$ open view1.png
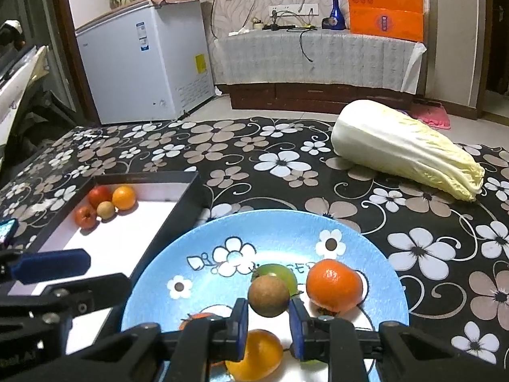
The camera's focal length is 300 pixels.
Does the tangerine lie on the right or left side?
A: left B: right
B
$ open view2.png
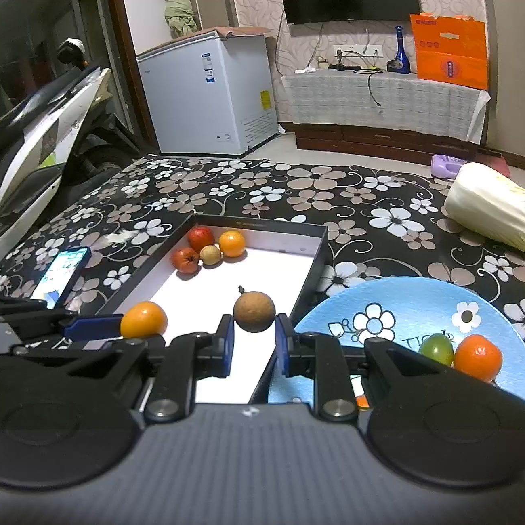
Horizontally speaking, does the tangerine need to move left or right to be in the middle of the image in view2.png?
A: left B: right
B
